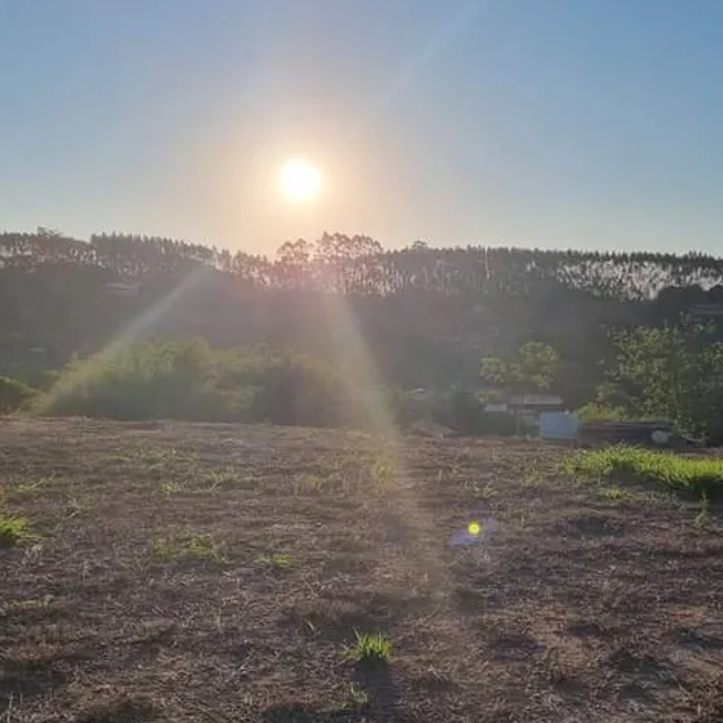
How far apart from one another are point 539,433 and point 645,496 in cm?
748

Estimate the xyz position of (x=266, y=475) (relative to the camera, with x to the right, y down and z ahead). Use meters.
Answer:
(-0.68, 0.81, 5.94)

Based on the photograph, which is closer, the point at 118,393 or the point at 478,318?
the point at 118,393

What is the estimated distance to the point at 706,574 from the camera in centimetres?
350

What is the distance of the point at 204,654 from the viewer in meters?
2.57

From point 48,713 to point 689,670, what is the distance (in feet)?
6.06

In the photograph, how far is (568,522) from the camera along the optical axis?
442cm

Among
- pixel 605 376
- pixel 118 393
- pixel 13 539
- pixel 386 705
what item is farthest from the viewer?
pixel 605 376

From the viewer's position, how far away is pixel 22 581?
3.27 m

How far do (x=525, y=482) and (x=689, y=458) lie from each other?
222 cm

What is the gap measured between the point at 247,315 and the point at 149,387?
25.3 metres

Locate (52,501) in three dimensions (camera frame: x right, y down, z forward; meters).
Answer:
(-1.79, 0.81, 4.85)

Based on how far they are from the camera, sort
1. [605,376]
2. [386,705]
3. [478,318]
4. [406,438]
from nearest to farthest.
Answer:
[386,705] < [406,438] < [605,376] < [478,318]

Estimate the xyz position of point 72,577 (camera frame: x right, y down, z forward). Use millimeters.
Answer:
(-1151, 865, 3330)

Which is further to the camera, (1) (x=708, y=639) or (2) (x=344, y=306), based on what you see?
(2) (x=344, y=306)

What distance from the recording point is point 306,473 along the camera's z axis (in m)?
6.03

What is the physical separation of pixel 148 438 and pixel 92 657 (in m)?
5.63

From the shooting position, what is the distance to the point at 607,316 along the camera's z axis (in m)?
43.1

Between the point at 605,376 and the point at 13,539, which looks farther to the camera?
the point at 605,376

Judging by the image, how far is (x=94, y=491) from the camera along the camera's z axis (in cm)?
517

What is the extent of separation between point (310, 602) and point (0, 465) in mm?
3928

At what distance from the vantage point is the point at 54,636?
8.81ft

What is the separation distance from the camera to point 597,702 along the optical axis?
2.27 meters
